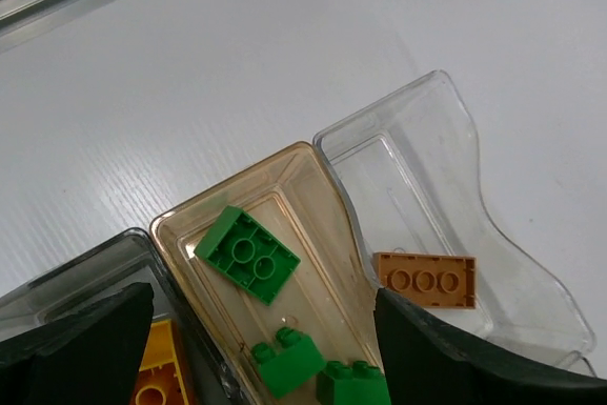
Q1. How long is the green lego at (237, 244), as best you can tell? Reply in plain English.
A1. Estimated 50 millimeters.

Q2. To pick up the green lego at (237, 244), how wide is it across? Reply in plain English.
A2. It measures about 32 millimeters.

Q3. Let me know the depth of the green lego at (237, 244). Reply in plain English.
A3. The green lego at (237, 244) sits about 216 millimeters away.

